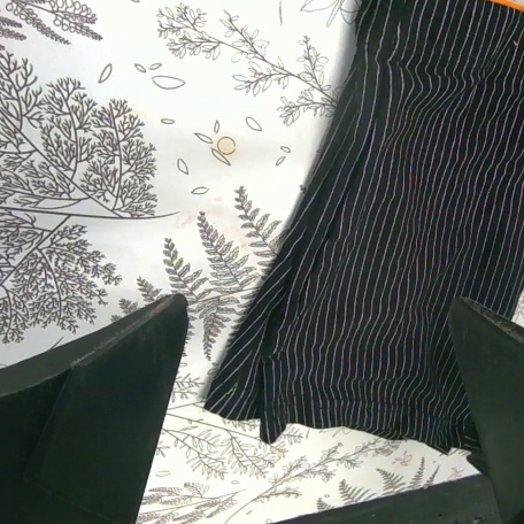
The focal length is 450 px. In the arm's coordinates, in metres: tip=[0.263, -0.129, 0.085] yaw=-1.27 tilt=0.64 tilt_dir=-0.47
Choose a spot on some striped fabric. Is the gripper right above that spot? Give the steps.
Striped fabric: pixel (457, 141)
Going straight down, the gripper lands at: (249, 234)
Gap right in the picture ≈ 0.104 m
Gap up in the picture ≈ 0.036 m
Picture right, in the arm's axes = (cos(yaw), sin(yaw)) = (cos(-1.27), sin(-1.27)) = (0.296, -0.955)
Picture up, in the arm's axes = (-sin(yaw), cos(yaw)) = (0.955, 0.296)
Move = gap right × picture right + gap up × picture up = 0.104 × (0.296, -0.955) + 0.036 × (0.955, 0.296) = (0.065, -0.089) m
New position = tip + move = (0.263, -0.129) + (0.065, -0.089) = (0.328, -0.218) m
Length of the move = √(0.065² + (-0.089)²) = 0.110 m
Lined up (within 0.02 m)? 0.110 ≥ 0.02, so no
